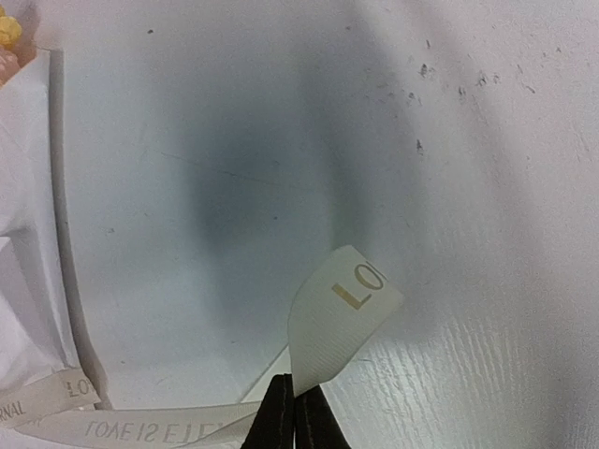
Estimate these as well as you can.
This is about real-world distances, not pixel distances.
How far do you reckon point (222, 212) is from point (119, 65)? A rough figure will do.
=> That's roughly 11 centimeters.
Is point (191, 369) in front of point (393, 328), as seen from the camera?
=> no
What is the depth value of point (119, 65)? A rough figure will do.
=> Somewhere near 15 centimeters.
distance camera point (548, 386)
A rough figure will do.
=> Maybe 11 centimeters.
